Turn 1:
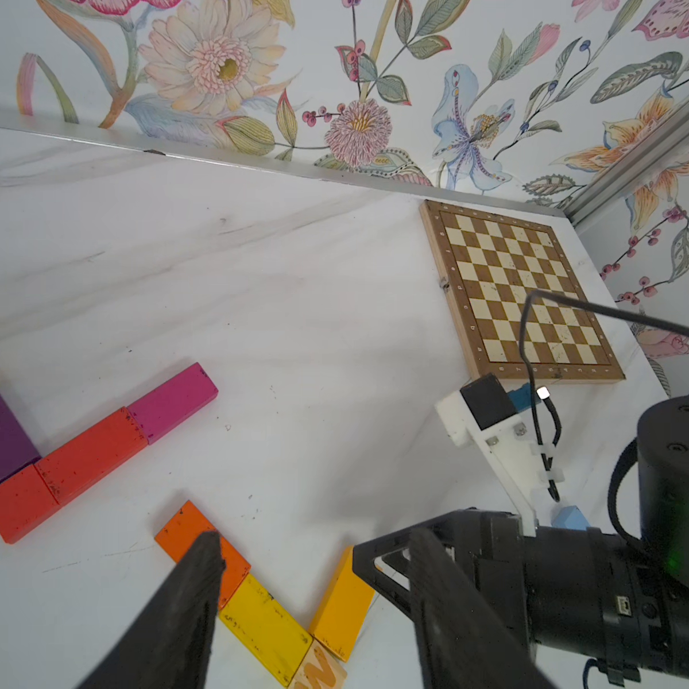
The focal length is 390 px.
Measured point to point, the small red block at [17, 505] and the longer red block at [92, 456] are 43mm apart.
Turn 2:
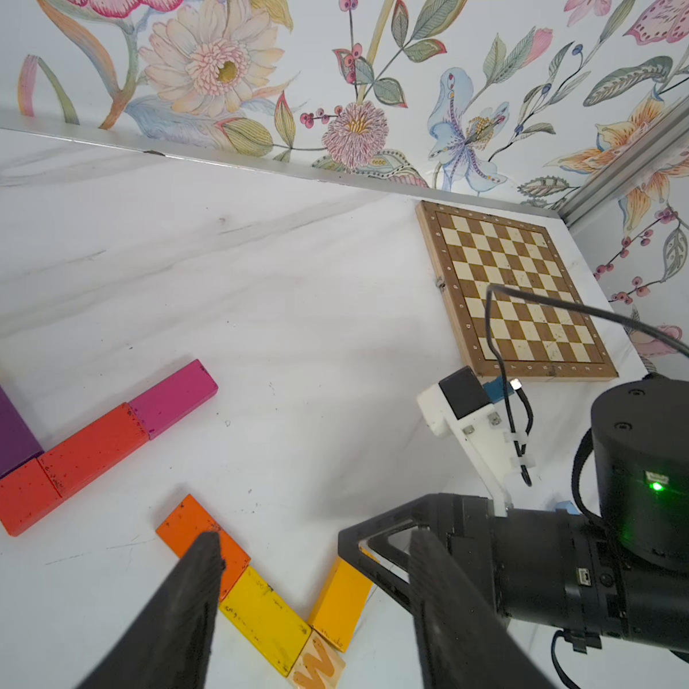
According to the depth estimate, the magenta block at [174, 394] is 291mm from the camera.
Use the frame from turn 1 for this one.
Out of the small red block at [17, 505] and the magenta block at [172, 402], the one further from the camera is the magenta block.
